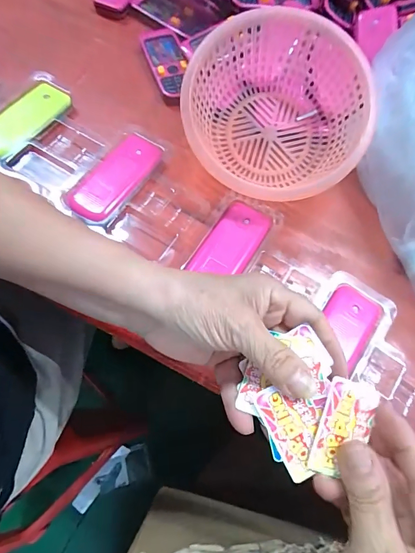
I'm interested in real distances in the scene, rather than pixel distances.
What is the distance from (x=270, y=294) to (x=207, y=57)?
0.758 feet

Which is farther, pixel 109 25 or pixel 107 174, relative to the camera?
pixel 109 25

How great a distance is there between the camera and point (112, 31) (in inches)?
16.56

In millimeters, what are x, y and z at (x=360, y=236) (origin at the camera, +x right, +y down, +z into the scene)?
(150, -39, 332)

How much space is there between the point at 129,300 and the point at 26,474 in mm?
305

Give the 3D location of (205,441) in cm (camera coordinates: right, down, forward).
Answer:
(-0.3, 40.6, 85.5)

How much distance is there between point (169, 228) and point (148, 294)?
5.81 inches

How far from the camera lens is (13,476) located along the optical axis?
14.54 inches

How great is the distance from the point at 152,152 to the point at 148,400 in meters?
0.693

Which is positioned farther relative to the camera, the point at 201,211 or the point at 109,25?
the point at 109,25

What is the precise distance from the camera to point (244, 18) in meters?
0.302

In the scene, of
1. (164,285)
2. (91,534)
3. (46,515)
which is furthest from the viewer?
(91,534)

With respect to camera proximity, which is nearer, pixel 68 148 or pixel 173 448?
pixel 68 148

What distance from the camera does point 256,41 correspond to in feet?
1.087

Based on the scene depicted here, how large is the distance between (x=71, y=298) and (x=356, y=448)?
0.193m

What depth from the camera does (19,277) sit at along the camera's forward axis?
233 millimetres

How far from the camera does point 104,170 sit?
0.351m

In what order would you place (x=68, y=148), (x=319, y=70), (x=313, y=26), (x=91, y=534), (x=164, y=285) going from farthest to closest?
(x=91, y=534), (x=68, y=148), (x=319, y=70), (x=313, y=26), (x=164, y=285)

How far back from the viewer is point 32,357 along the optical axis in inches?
15.65

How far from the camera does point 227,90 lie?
0.361 meters

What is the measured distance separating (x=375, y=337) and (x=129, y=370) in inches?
27.79

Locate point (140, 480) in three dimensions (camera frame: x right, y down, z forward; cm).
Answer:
(-15.9, 48.8, 83.5)

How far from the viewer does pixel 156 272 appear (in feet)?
0.687
